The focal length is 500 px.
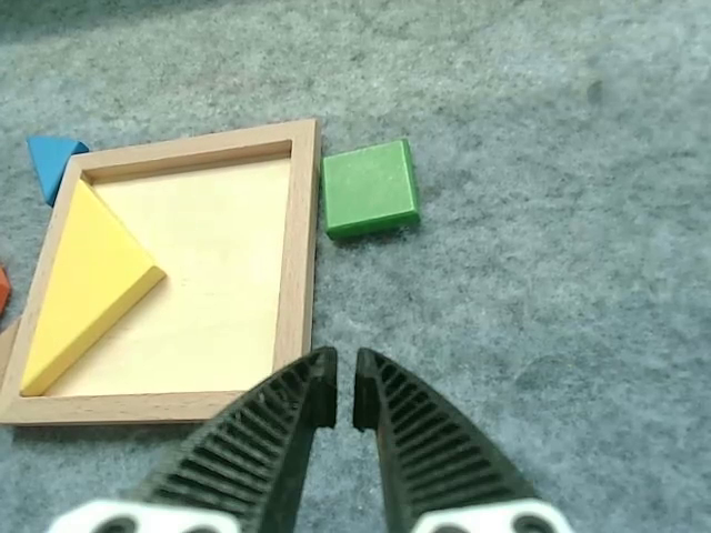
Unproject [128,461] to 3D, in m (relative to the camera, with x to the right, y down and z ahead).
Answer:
(-0.084, 0.068, 0.175)

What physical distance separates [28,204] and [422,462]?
0.237 meters

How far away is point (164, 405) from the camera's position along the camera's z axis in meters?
0.171

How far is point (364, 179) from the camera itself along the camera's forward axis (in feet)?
0.619

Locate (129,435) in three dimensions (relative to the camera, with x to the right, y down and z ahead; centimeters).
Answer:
(-8.5, 6.0, 17.9)

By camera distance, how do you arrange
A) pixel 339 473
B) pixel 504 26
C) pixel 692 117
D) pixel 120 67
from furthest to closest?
1. pixel 120 67
2. pixel 504 26
3. pixel 692 117
4. pixel 339 473

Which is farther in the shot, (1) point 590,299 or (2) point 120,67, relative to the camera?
(2) point 120,67

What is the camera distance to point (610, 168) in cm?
17.8

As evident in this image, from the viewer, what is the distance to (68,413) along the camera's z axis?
0.583 feet

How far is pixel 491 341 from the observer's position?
162 mm

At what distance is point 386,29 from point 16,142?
0.197 meters

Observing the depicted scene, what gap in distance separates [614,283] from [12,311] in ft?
0.777

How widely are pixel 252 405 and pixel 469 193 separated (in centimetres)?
11.8

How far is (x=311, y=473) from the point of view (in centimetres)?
15.9

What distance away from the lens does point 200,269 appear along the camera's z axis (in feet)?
0.651

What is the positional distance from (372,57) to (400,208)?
8.8 centimetres

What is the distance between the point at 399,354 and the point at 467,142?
0.288 ft

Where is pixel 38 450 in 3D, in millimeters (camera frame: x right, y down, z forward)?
(-122, 68, 185)

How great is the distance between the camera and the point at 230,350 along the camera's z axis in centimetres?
18.1

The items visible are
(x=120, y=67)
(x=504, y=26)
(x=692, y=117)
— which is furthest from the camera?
(x=120, y=67)

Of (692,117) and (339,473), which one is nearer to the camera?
(339,473)

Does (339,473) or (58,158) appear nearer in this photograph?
(339,473)

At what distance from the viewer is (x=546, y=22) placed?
0.211 m
